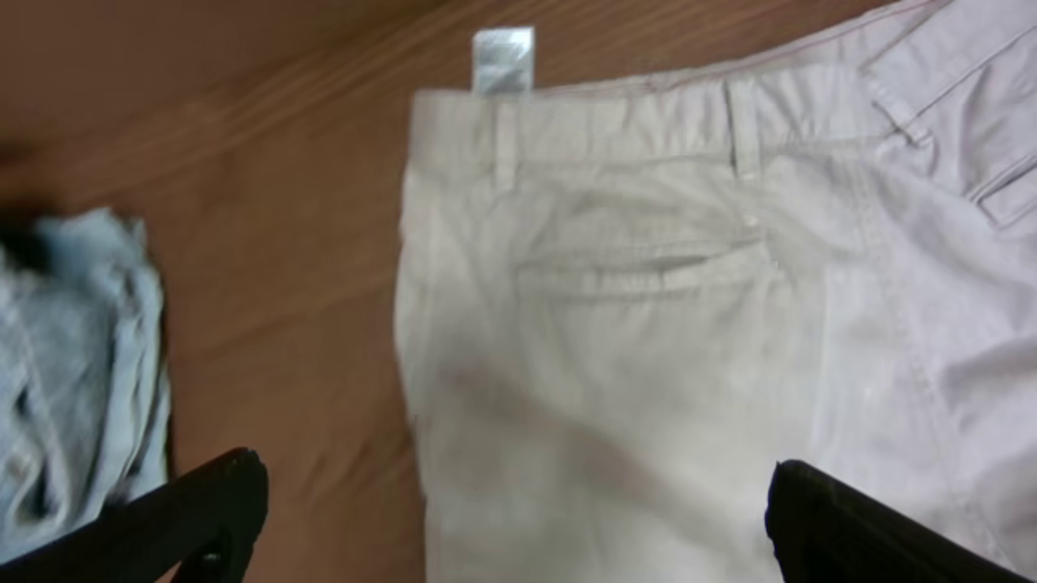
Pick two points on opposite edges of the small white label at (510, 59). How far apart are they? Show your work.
Real size ≈ 3.8 cm
Opposite edges: (473, 59), (533, 59)
Size in pixels = 533 - 473 = 60 px
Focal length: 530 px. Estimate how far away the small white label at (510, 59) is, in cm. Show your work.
Distance from the camera = focal length × real size / size in pixels = 530 × 3.8 / 60 = 33.6 cm
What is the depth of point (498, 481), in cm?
31.8
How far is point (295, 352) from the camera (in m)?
0.339
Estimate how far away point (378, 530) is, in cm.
32.5
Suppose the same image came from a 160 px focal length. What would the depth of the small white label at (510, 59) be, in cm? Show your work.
Distance from the camera = focal length × real size / size in pixels = 160 × 3.8 / 60 = 10.1 cm
